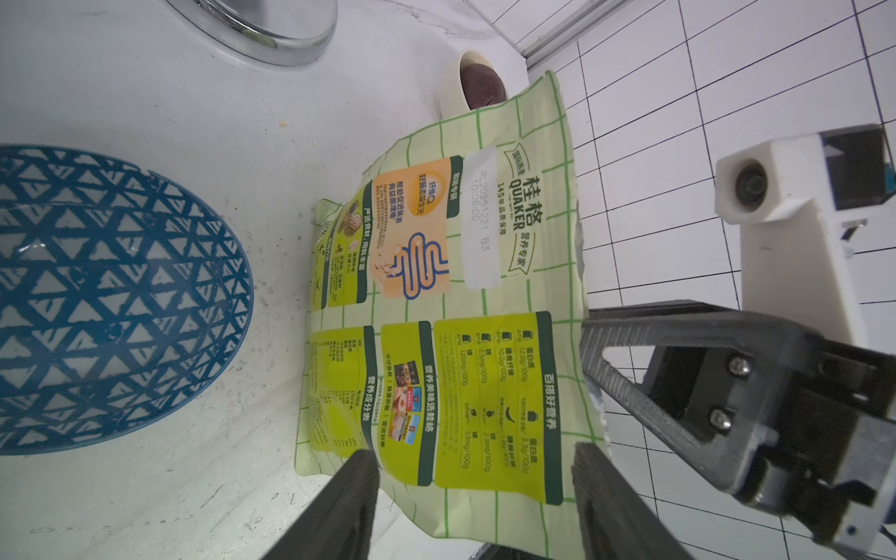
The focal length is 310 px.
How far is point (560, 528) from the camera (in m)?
0.06
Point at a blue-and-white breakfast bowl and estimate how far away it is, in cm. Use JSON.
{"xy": [110, 299], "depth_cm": 17.0}
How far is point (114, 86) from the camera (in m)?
0.19
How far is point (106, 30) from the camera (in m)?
0.19
